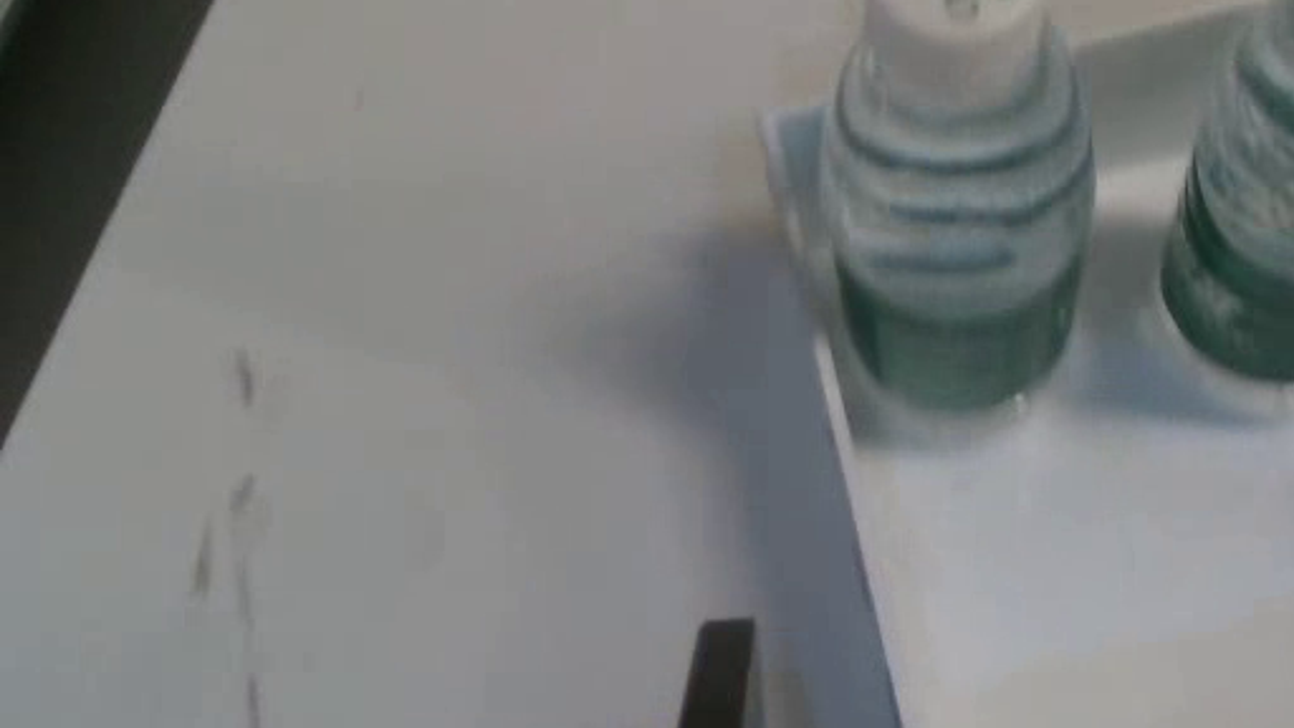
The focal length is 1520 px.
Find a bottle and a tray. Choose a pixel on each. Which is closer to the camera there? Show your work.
Bottle: at (956, 168), depth ≈ 30.0 cm
Tray: at (1148, 602), depth ≈ 40.4 cm
Depths: 30.0 < 40.4
Answer: bottle
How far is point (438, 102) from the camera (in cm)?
47.4
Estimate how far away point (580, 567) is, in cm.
42.1
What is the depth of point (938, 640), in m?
0.41
